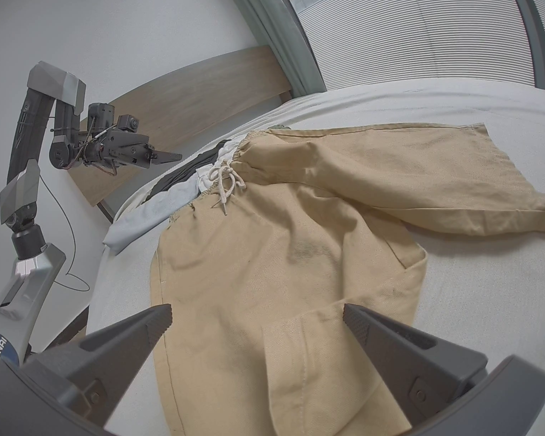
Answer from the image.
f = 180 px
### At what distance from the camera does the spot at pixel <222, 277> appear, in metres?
0.173

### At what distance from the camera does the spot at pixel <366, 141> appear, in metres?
0.266

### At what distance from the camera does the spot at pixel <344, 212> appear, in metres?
0.154

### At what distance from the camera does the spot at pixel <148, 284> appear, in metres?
0.211

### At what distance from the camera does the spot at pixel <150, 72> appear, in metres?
0.691

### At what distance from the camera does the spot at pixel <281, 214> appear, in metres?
0.196

